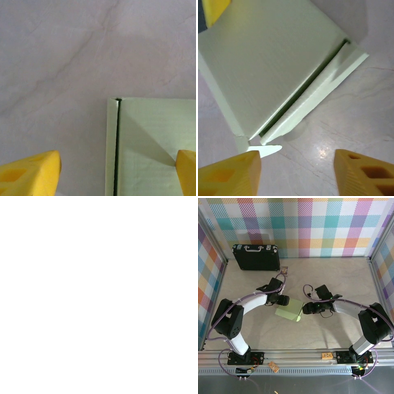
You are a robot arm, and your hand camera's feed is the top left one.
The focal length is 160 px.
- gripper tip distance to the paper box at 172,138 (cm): 3.7
